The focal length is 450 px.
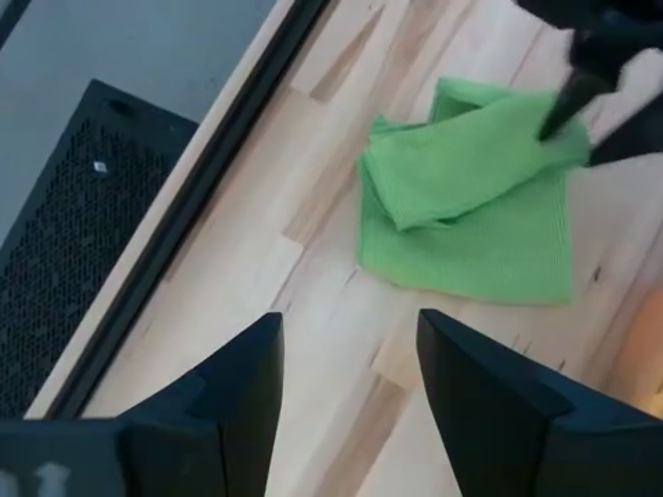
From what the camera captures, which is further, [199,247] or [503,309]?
[199,247]

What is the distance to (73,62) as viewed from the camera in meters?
1.410

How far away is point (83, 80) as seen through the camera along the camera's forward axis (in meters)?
1.396

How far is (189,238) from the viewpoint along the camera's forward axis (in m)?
0.383

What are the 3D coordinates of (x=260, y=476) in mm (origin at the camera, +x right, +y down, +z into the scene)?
(-13, 41, 79)

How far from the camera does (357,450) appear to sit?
0.341 meters

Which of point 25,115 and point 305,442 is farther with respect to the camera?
point 25,115

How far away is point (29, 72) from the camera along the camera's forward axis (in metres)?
1.425

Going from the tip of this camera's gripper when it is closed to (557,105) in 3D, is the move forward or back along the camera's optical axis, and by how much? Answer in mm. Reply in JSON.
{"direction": "forward", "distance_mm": 162}

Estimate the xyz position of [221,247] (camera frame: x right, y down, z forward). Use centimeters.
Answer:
(-9.5, 0.0, 37.9)

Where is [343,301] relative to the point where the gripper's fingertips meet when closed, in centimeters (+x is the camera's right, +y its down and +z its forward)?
(0.5, 2.3, 25.1)

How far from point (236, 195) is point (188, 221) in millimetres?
47

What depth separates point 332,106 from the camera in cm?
38.9

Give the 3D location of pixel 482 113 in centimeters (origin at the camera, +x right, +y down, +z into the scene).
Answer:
(11.0, -9.8, 33.4)

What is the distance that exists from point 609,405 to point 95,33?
68.33 inches

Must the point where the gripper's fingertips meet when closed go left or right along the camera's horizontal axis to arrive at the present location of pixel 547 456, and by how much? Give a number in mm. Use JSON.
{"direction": "right", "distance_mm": 24}

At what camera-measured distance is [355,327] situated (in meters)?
0.357

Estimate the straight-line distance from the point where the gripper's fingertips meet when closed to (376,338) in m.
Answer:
0.251

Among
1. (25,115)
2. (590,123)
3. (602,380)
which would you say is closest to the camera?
(602,380)

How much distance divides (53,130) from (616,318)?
157.8 centimetres

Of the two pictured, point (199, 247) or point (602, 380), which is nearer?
point (602, 380)

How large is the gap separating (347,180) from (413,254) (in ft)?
0.275

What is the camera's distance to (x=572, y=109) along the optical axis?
26.2cm

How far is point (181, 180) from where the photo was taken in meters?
0.380

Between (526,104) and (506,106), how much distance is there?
0.014 meters

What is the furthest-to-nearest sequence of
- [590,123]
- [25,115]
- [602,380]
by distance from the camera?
[25,115]
[590,123]
[602,380]

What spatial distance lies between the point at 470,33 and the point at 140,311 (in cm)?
36.9
